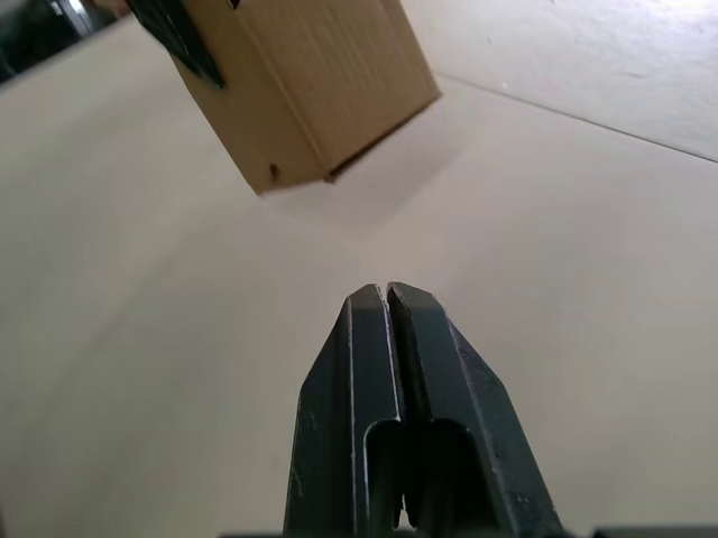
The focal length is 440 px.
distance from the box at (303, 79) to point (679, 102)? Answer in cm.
22.2
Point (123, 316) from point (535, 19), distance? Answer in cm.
37.4
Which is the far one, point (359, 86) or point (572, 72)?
point (572, 72)
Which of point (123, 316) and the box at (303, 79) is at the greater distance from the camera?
point (123, 316)
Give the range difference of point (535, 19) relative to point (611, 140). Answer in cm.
9.8
